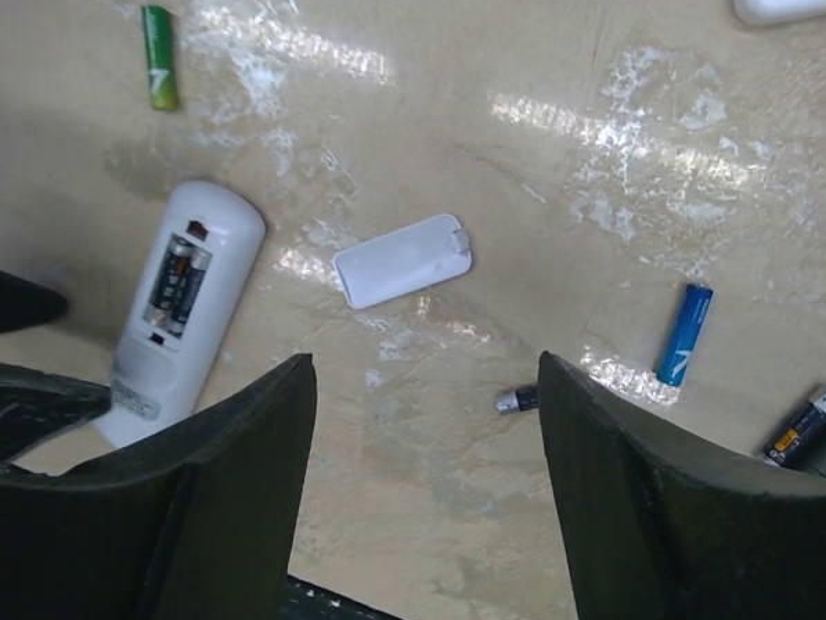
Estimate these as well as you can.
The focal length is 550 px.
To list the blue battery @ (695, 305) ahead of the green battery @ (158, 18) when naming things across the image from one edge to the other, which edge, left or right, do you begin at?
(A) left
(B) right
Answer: (B) right
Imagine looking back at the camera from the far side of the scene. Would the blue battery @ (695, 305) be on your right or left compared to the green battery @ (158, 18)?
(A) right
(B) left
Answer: (B) left
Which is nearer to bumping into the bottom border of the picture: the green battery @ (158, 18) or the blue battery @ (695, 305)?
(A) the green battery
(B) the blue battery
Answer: (B) the blue battery
